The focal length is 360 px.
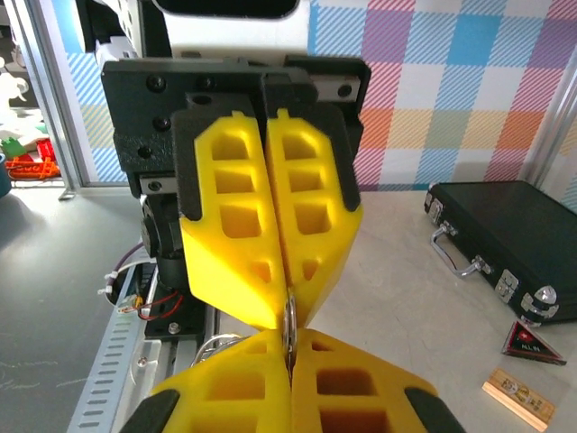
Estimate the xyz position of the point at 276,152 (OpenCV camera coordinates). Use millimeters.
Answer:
(-2, -19, 105)

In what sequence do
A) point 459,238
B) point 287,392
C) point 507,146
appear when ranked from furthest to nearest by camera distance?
1. point 507,146
2. point 459,238
3. point 287,392

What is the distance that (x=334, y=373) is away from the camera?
7.1 cm

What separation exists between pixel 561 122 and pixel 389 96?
1.299 feet

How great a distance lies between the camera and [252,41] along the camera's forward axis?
0.440 ft

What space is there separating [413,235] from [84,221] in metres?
0.58

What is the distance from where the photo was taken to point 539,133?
798 mm

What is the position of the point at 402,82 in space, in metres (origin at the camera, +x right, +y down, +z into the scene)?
(0.235, -0.268, 0.700)

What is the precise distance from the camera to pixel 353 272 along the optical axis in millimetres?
534

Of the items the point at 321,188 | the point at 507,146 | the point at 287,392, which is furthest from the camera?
the point at 507,146

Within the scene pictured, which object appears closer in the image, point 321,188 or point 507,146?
point 321,188

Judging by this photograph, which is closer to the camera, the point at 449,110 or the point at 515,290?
the point at 515,290

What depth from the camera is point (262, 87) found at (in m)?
0.12

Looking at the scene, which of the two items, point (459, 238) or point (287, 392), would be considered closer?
point (287, 392)

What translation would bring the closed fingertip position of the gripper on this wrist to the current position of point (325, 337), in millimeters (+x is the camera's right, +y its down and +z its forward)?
(8, -6, -8)

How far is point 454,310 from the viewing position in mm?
477

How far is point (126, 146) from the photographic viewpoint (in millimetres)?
130

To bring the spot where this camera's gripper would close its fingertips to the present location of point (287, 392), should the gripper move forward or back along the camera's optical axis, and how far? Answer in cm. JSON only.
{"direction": "back", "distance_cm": 3.0}

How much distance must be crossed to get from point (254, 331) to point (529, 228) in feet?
1.44

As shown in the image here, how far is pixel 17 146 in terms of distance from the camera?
782 millimetres

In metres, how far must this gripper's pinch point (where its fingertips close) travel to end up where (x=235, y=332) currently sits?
0.36

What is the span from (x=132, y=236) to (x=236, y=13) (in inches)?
21.08

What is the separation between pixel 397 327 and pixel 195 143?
1.376ft

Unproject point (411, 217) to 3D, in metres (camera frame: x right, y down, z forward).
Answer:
(0.242, 0.000, 0.673)

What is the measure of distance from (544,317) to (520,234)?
132 millimetres

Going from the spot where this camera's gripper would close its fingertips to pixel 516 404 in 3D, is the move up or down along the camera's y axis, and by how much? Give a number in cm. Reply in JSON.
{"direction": "down", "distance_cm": 15.4}

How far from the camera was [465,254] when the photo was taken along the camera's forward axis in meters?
0.56
